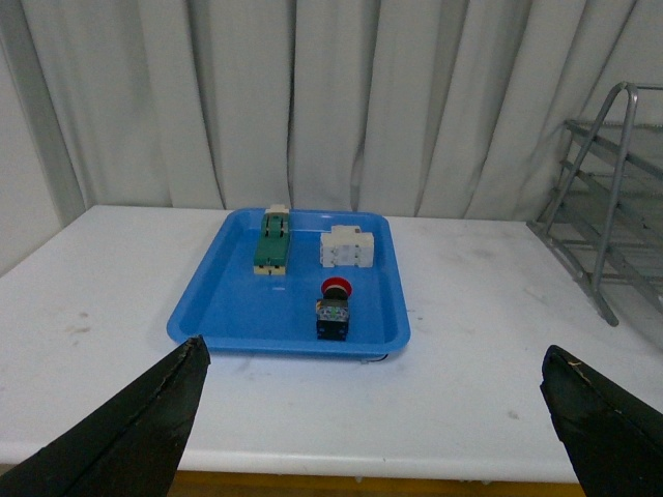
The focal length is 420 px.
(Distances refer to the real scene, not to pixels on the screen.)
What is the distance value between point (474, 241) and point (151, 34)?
1.905 feet

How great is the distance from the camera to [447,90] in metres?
0.620

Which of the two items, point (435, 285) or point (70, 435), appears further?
point (435, 285)

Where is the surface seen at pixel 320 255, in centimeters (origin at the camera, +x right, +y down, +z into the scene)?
(-1.5, 0.1, 59.1)

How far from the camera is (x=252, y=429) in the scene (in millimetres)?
371

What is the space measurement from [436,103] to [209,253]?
407mm

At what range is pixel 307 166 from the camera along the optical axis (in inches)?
27.19

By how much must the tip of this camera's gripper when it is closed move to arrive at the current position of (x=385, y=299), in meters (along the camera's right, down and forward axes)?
(0.060, 0.035, 0.418)

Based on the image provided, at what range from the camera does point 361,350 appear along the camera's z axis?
42.2 cm

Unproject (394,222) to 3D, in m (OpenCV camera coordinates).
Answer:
(0.112, -0.058, 0.738)

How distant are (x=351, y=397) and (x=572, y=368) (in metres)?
0.339

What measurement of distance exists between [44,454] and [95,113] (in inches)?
28.28

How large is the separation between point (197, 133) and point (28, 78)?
0.244m

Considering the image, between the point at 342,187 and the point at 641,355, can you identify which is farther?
the point at 342,187

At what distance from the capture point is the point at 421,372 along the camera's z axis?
43.7 centimetres

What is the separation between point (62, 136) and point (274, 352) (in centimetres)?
52.8

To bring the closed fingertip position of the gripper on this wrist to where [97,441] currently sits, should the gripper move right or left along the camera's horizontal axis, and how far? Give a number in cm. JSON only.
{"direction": "left", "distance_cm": 4.6}

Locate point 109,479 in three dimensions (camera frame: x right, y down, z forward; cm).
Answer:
(-3.5, 3.6, 6.5)

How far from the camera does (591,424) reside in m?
0.083

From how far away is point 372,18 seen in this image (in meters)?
0.574

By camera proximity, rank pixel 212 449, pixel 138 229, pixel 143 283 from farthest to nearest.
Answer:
1. pixel 138 229
2. pixel 143 283
3. pixel 212 449

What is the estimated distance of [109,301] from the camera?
0.521 metres

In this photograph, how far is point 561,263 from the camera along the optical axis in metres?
0.627

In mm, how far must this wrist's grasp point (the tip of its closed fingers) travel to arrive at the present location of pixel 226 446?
309

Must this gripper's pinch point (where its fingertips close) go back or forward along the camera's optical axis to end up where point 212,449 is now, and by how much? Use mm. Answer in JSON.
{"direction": "forward", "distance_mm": 251}

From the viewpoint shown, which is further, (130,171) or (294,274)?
(130,171)

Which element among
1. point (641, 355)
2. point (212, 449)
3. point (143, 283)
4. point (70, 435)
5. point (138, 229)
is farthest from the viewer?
point (138, 229)
